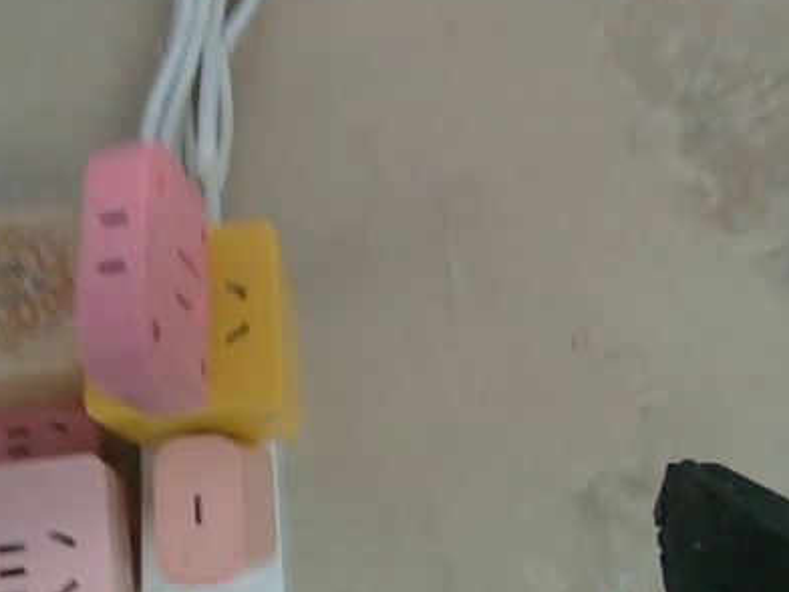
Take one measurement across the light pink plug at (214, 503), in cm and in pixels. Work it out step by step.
Physical size ≈ 4.2 cm
Edges: (211, 434), (218, 583)
Size in pixels = √((218 − 211)² + (583 − 434)²) = 149 px
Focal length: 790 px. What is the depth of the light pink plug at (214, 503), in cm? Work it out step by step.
Distance = focal length × physical size ÷ size in pixels = 790 × 4.2 ÷ 149 = 22.3 cm
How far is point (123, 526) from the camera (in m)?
0.238
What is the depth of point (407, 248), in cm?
33.3
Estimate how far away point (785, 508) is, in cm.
7.7
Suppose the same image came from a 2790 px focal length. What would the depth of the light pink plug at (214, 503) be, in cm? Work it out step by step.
Distance = focal length × physical size ÷ size in pixels = 2790 × 4.2 ÷ 149 = 78.6 cm
